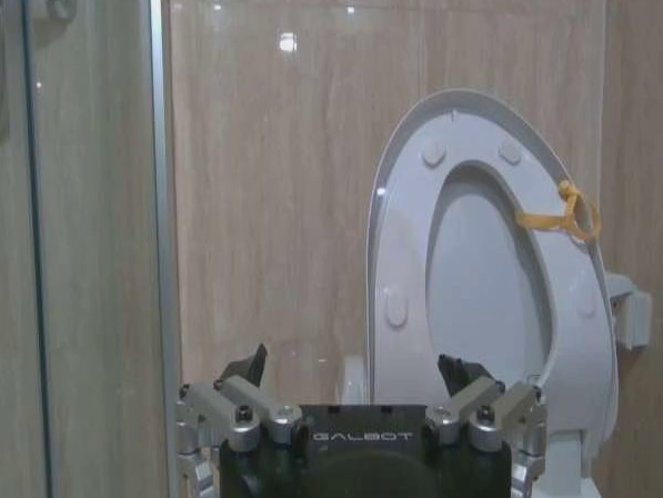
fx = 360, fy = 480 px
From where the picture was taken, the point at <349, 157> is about 33.6 inches away.
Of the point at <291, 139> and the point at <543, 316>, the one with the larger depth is the point at <291, 139>.
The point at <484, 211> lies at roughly 23.3 inches from the camera.
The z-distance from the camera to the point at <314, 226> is 33.7 inches.
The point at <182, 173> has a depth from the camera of 33.0 inches.
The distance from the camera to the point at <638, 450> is 31.5 inches.
